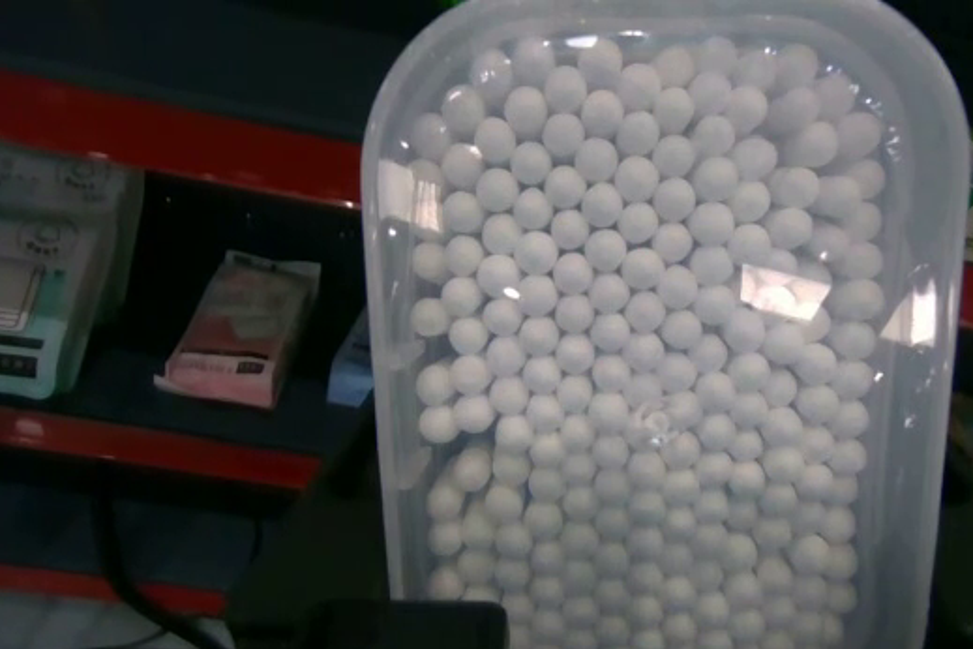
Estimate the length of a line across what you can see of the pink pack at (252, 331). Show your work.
Real size ≈ 12.1 cm
Opposite edges: (198, 310), (294, 347)
Apparent size = √((294 − 198)² + (347 − 310)²) = 103 px
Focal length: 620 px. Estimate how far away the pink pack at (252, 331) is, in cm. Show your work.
Depth = focal length × real size ÷ apparent size = 620 × 12.1 ÷ 103 = 72.8 cm
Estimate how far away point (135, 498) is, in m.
0.935
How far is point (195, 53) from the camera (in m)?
0.370
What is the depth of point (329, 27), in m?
0.433
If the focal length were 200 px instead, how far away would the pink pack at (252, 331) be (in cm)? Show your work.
Depth = focal length × real size ÷ apparent size = 200 × 12.1 ÷ 103 = 23.5 cm
